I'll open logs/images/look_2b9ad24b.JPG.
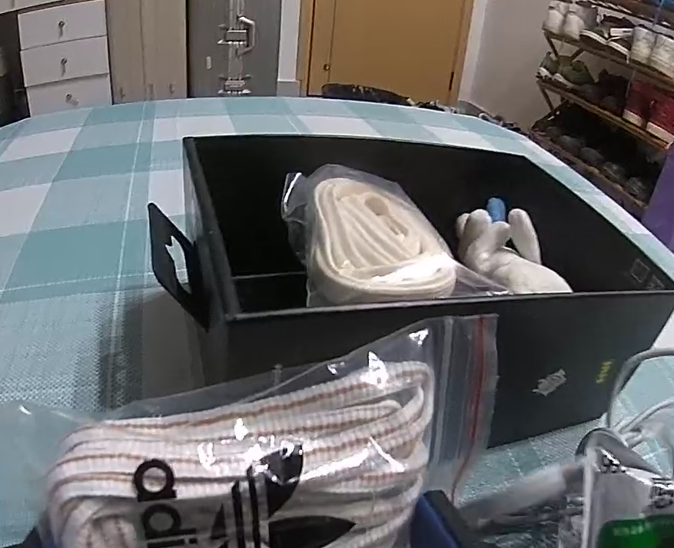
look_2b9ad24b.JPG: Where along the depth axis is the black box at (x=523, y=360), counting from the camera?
13 cm

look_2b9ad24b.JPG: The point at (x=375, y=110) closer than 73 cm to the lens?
yes

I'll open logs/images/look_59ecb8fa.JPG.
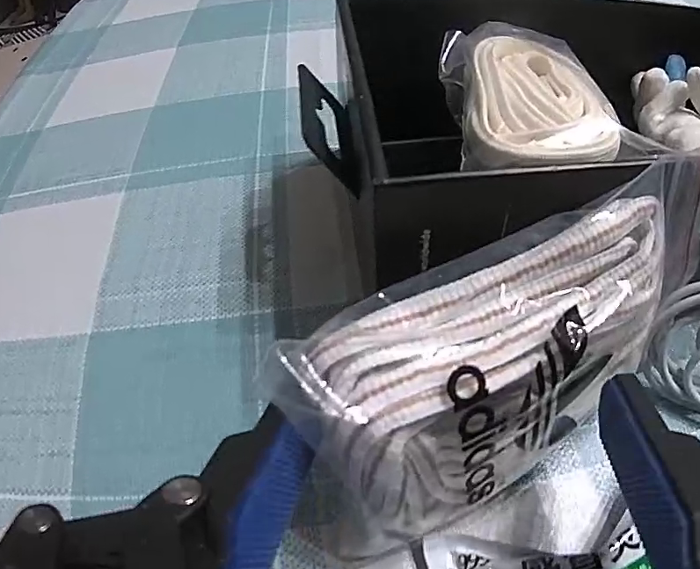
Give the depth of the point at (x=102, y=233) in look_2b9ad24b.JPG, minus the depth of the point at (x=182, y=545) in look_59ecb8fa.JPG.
18 cm

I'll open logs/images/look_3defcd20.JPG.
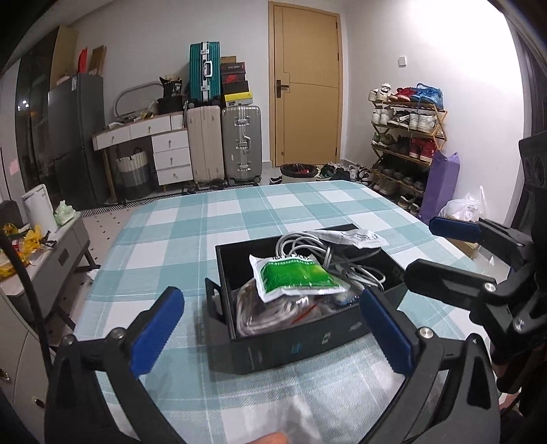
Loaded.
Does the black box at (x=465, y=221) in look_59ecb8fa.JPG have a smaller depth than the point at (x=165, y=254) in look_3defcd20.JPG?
yes

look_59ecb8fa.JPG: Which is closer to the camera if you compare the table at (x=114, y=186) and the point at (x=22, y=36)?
the table at (x=114, y=186)

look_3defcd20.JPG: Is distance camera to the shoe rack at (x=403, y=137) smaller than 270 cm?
yes

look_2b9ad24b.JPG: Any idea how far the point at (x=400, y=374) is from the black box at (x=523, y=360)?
5 cm

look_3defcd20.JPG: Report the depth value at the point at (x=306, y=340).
15 cm

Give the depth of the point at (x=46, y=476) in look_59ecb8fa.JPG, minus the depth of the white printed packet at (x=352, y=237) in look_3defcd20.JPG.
-5 cm

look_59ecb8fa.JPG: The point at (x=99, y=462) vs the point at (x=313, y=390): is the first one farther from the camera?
yes

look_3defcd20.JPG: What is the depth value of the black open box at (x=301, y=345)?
16 cm

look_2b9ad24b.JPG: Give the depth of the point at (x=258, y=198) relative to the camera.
20 cm

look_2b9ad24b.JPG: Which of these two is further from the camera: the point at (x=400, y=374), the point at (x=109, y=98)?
the point at (x=109, y=98)

